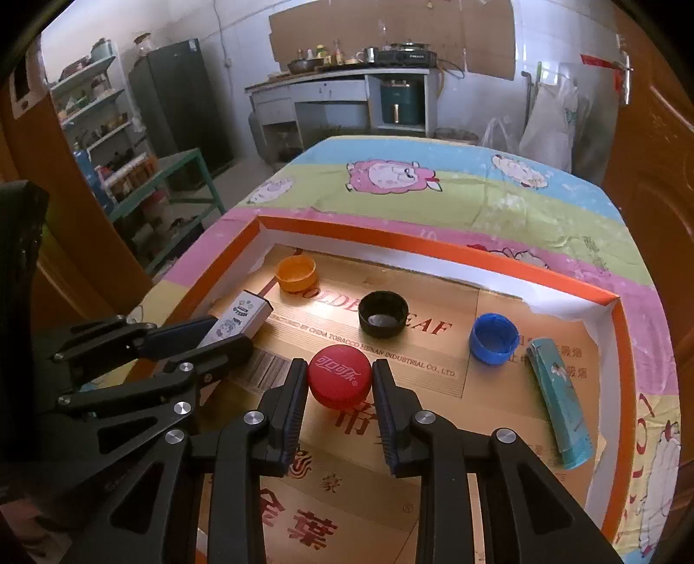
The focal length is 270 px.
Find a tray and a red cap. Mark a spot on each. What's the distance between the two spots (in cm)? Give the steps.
Tray: pixel (434, 250), depth ≈ 16.9 cm
Red cap: pixel (339, 376), depth ≈ 11.2 cm
Gap across the image ≈ 9.0 cm
Depth gap = 16.9 - 11.2 = 5.7 cm
Distance = √(gap across the image² + depth gap²) = √(9.0² + 5.7²) = 10.7 cm
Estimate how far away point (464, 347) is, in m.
0.145
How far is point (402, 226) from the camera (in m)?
0.233
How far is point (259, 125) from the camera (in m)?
1.592
